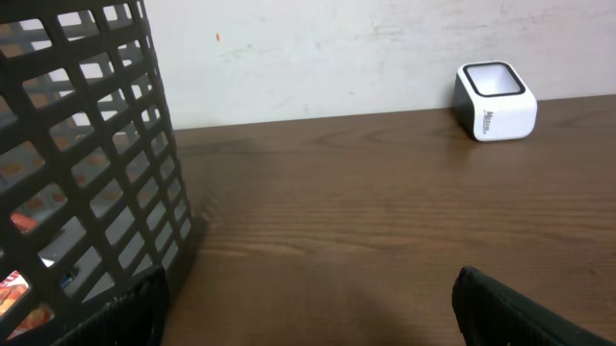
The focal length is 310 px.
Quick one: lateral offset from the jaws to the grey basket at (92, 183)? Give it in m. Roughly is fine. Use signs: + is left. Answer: +0.13
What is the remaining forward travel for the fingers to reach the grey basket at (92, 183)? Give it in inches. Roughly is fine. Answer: 3
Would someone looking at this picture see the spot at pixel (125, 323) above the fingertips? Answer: no
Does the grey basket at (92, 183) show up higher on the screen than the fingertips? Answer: yes
